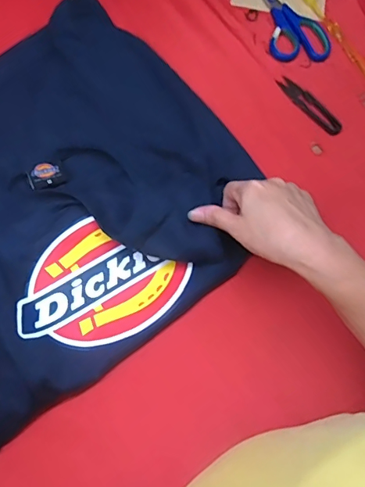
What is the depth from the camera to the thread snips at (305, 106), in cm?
54.8
